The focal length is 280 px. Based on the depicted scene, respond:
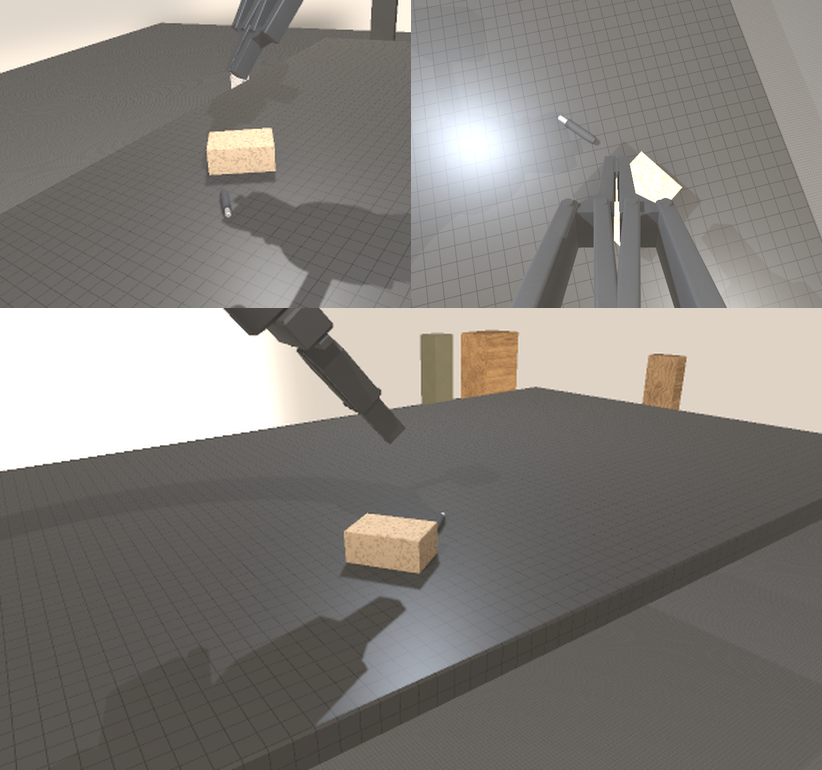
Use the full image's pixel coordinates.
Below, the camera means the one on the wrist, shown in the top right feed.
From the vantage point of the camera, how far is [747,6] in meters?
1.363

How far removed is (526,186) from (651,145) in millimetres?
136

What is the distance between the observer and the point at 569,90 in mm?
303

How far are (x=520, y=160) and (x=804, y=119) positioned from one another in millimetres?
1355

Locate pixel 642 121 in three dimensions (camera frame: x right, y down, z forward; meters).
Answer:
(0.028, -0.034, 0.297)

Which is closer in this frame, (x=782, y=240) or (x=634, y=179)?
(x=634, y=179)

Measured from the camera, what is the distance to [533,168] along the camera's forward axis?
0.284 metres

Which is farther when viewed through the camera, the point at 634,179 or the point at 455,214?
the point at 455,214

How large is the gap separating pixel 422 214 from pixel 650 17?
326 mm

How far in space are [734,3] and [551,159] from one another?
146.6 centimetres

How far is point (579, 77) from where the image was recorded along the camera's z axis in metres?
0.306

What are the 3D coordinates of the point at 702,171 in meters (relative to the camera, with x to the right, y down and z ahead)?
(0.089, 0.018, 0.288)

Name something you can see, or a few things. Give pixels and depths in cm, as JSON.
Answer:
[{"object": "plug", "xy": [577, 129], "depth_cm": 28.4}]

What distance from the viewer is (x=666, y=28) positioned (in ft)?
1.053

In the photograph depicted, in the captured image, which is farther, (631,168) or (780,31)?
(780,31)

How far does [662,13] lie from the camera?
32.5 cm

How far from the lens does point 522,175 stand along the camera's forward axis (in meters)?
0.283

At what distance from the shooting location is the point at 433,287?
0.259 meters
